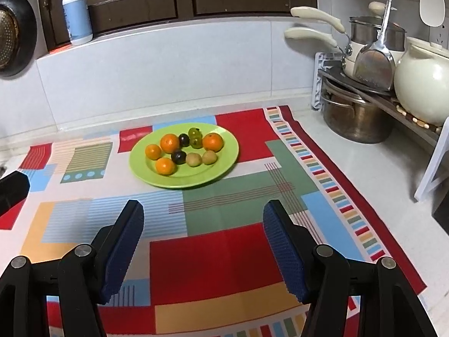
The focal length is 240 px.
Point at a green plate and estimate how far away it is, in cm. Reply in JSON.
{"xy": [185, 176], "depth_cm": 41.7}
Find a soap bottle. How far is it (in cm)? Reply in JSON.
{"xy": [75, 1], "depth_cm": 40.9}
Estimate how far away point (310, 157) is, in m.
0.438
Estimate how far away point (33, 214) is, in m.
0.353
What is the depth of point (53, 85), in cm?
49.7
